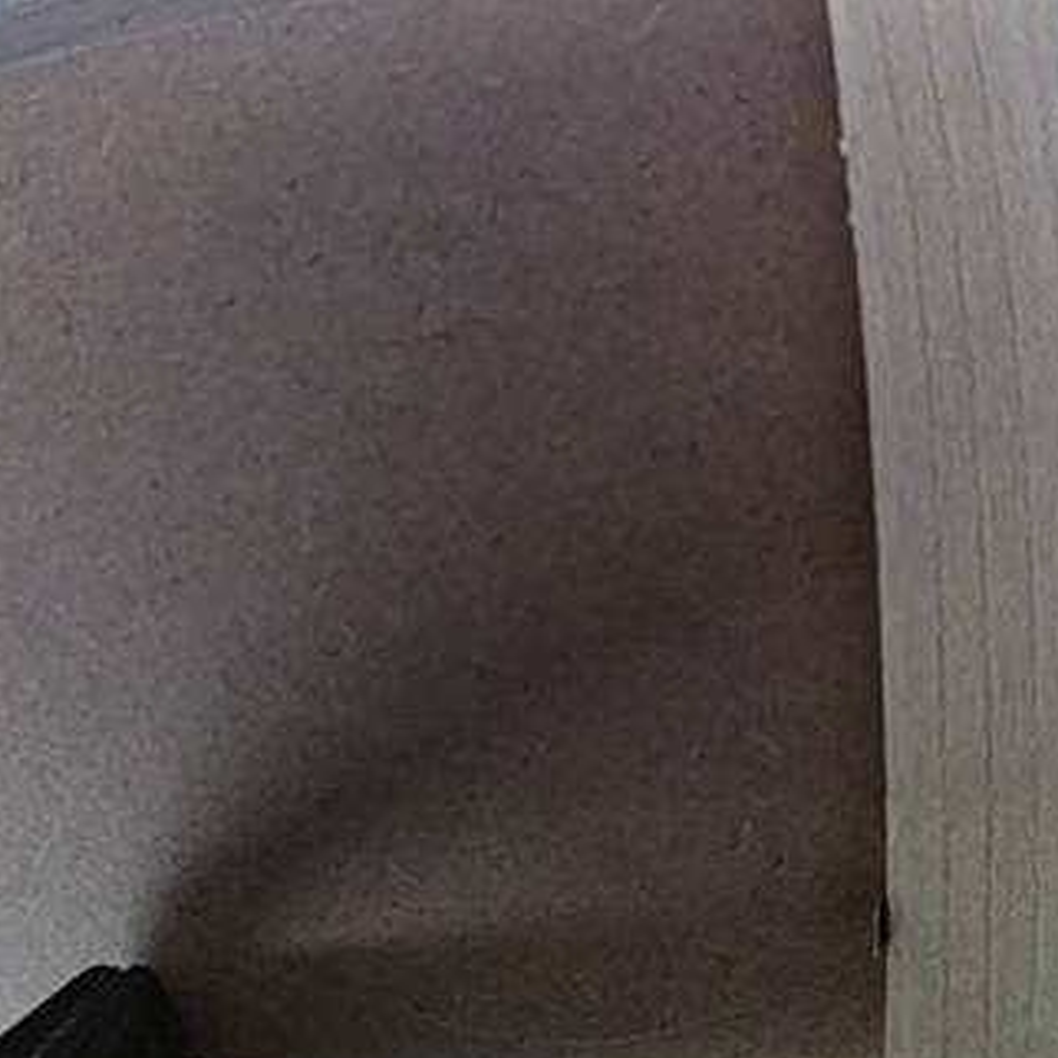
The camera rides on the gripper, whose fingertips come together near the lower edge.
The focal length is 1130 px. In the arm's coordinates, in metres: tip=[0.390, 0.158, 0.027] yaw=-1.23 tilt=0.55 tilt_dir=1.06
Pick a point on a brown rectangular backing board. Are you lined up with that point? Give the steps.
Brown rectangular backing board: at (225, 499)
Spot straight below the gripper: (624, 1036)
Error right in the picture: about -0.032 m
Error up in the picture: about 0.050 m
Picture right, in the arm's axes = (cos(yaw), sin(yaw)) = (cos(-1.23), sin(-1.23)) = (0.334, -0.942)
Picture up, in the arm's axes = (-sin(yaw), cos(yaw)) = (0.942, 0.334)
Move = error right * picture right + error up * picture up = -0.032 * (0.334, -0.942) + 0.050 * (0.942, 0.334) = (0.036, 0.047) m
Target = tip + move = (0.390, 0.158) + (0.036, 0.047) = (0.426, 0.205) m
Length of the move = sqrt(0.036^2 + 0.047^2) = 0.059 m
Lined up (within 0.02 m)? 0.059 >= 0.02, so no
